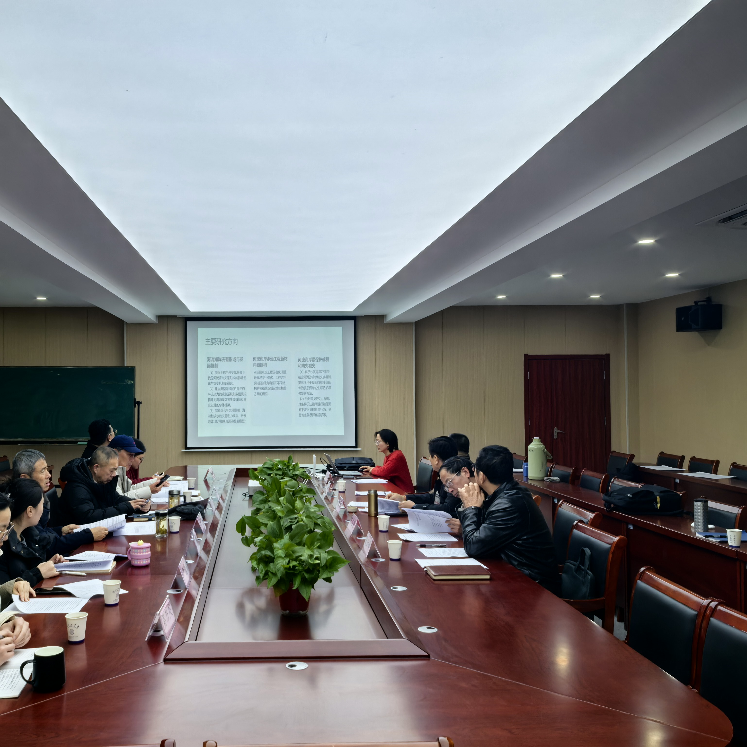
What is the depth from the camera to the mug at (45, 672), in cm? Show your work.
Edge pixels: (42, 647), (42, 692)
True size across the view ≈ 12.8 cm
Size in the image = 692 - 647 = 45 px
Focal length ≈ 750 px
Distance from the camera = focal length * true size / size in the image = 750 * 12.8 / 45 = 213.3 cm
